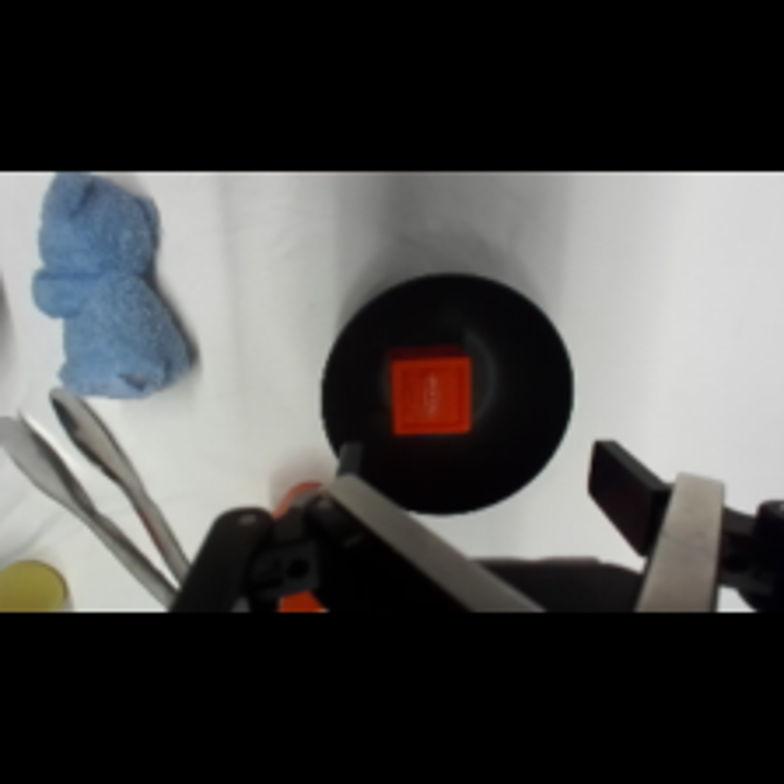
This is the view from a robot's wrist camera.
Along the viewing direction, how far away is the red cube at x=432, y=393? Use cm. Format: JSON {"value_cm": 30.2}
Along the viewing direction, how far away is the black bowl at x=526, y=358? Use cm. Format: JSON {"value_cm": 31.9}
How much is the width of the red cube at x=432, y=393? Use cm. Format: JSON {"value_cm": 5.7}
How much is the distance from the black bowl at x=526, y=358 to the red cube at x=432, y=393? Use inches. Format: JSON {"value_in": 3.1}
